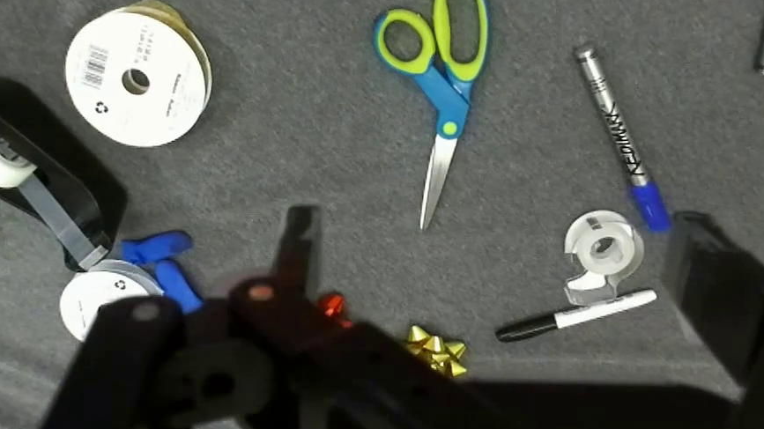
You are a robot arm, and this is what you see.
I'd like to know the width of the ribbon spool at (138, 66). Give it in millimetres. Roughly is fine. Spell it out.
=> one hundred six millimetres
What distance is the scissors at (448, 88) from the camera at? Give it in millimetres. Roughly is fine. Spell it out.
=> four hundred seventy-eight millimetres
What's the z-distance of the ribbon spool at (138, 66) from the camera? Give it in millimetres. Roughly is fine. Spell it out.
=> four hundred sixty-four millimetres
